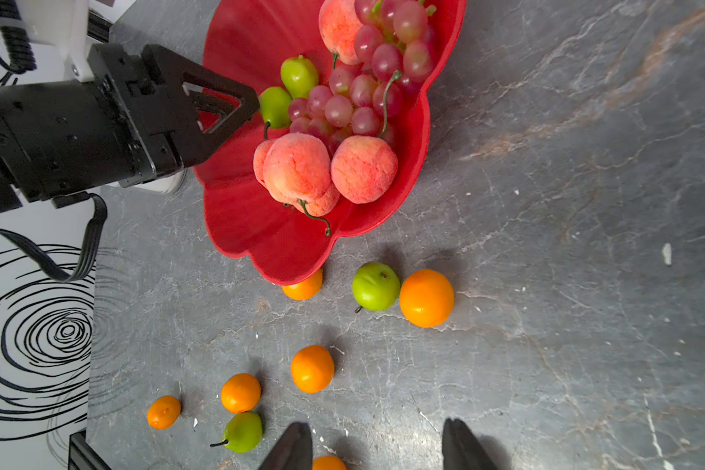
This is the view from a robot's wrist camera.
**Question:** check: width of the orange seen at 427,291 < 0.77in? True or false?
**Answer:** false

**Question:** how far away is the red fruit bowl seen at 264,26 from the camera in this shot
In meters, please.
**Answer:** 0.273m

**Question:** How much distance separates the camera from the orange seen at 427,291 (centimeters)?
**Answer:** 17.9cm

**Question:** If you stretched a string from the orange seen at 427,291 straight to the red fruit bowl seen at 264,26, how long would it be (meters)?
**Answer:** 0.258m

